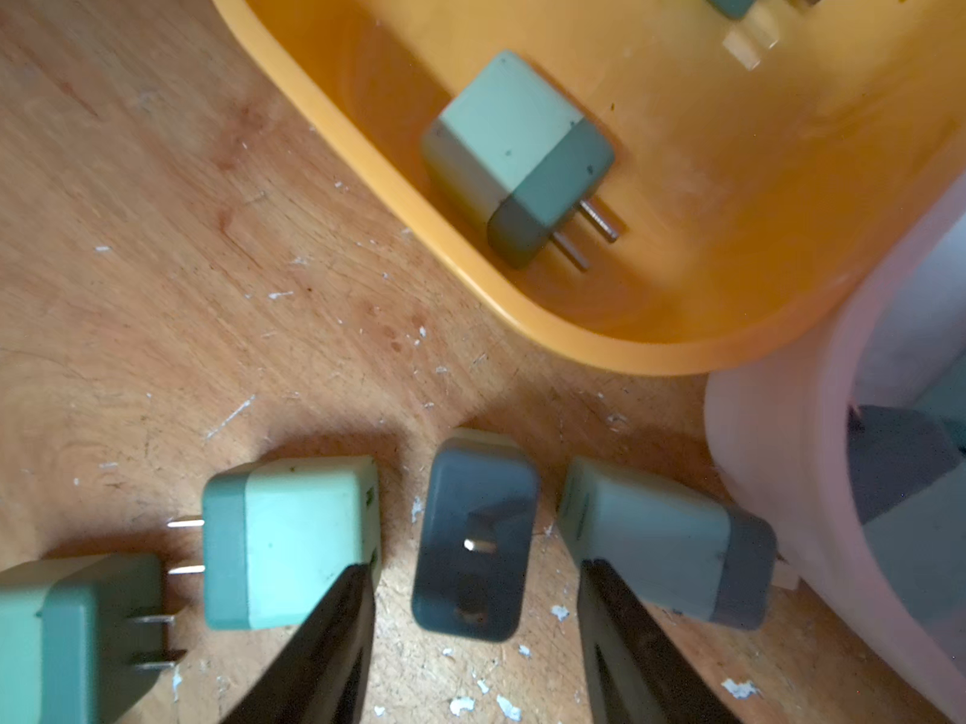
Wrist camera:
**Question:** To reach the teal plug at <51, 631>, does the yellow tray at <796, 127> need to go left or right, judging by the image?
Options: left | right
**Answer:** left

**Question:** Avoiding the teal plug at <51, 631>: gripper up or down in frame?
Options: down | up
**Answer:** up

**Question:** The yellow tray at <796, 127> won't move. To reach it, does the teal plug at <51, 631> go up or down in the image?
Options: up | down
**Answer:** up

